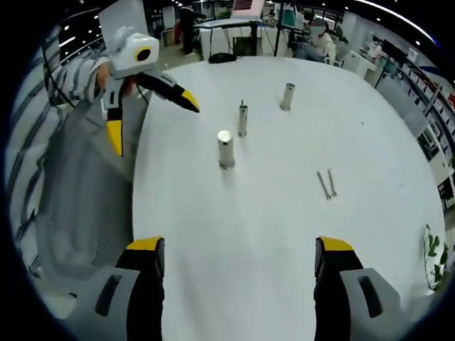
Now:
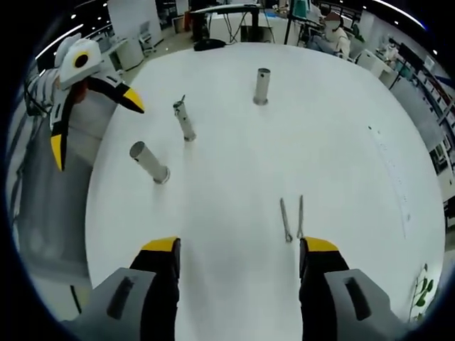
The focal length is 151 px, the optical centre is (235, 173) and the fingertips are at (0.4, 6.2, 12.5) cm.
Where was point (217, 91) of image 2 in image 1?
[249, 99]
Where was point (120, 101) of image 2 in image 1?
[175, 100]
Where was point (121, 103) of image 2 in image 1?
[176, 102]
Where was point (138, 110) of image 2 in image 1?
[195, 110]
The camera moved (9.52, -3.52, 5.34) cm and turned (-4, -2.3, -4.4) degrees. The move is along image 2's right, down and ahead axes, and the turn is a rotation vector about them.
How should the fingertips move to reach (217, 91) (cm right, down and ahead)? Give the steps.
In image 1: (249, 99)
Lens distortion: too large to triangulate
Estimated depth ≈ 25.9 cm
Right of the camera ≈ -3.5 cm
Down from the camera ≈ -15.9 cm
Offset = (right, down, depth) − fingertips = (-3.5, -15.9, 25.9) − (0.4, 6.2, 12.5) = (-3.9, -22.1, 13.4) cm
Between the fingers? no
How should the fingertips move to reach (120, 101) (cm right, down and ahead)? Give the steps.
In image 1: (175, 100)
Lens distortion: too large to triangulate
Estimated depth ≈ 16.4 cm
Right of the camera ≈ -17.9 cm
Down from the camera ≈ -11.3 cm
Offset = (right, down, depth) − fingertips = (-17.9, -11.3, 16.4) − (0.4, 6.2, 12.5) = (-18.3, -17.5, 3.9) cm
Between the fingers? no
